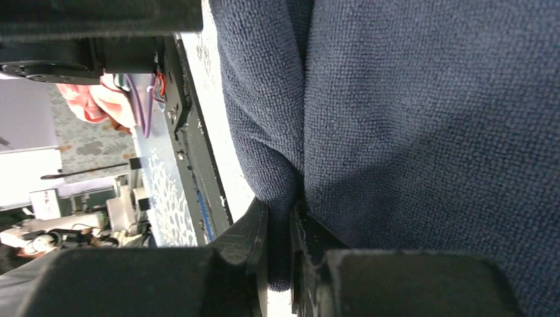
<question>If you measured from the camera, would point column 193, row 146 or point column 248, row 268 be closer?</question>
<answer>Point column 248, row 268.</answer>
<question>How far is point column 248, row 268 to point column 193, row 146? I need it in inches.</question>
<answer>11.1 inches.</answer>
<question>Distance of point column 210, row 238 relative to point column 366, row 207? I need it in inches.</question>
<answer>9.3 inches.</answer>
